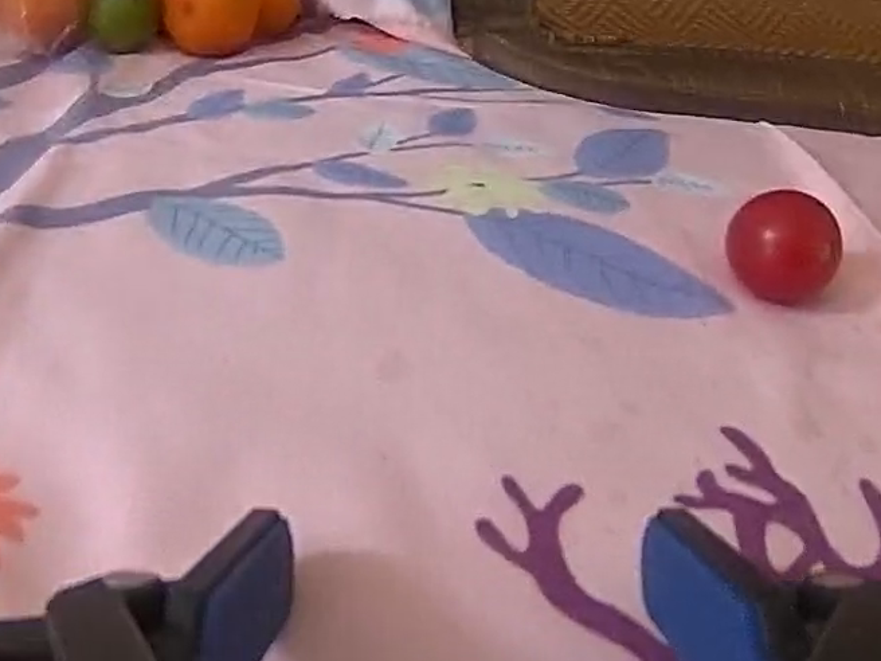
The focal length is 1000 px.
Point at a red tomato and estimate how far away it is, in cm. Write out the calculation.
Location: (784, 246)
Edges: (736, 212), (832, 281)
Span in pixels = √((832 − 736)² + (281 − 212)²) = 118 px
True span ≈ 3.0 cm
Distance = focal length × true span / span in pixels = 1000 × 3.0 / 118 = 25.4 cm
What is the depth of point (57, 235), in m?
0.239
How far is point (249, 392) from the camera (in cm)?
20.1
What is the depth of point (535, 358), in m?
0.221
